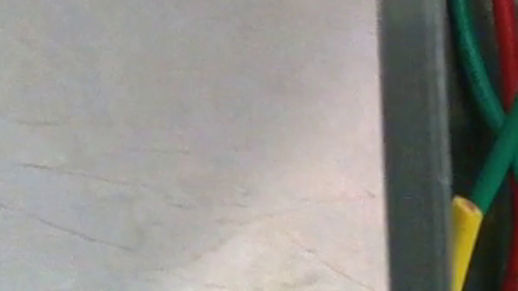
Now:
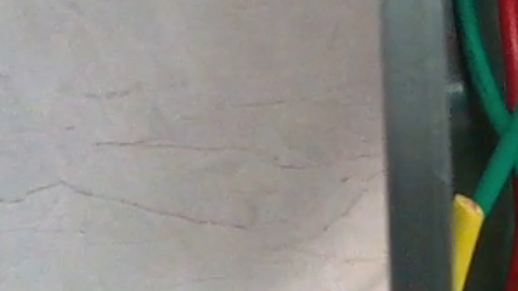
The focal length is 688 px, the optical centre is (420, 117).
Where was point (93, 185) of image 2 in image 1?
[7, 199]
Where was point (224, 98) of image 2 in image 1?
[139, 142]
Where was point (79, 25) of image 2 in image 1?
[26, 59]
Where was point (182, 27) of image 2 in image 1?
[118, 76]
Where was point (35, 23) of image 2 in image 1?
out of view
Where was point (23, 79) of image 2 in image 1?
out of view
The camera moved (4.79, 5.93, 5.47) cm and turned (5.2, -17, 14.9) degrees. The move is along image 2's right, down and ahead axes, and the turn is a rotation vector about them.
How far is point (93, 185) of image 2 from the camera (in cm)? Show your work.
Match in image 1: (7, 199)
Lens distortion: too large to triangulate
Estimated depth ≈ 22.0 cm
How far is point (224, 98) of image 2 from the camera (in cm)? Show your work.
Match in image 1: (139, 142)
Lens distortion: small
Without the rotation = (139, 142) rotated by (-5.2, 17, -14.9) degrees = (376, 243)
Disparity in x = 376 − 224 = 152 px
Pixels from centre = 376 − 420 = -44 px
Depth = (focal length × move right − pixels from centre × move ahead) / disparity = (688 × 4.79 − (-44) × 5.47) / 152 = (3295.52 − (-240.68)) / 152 = 3536.2 / 152 = 23.3 cm
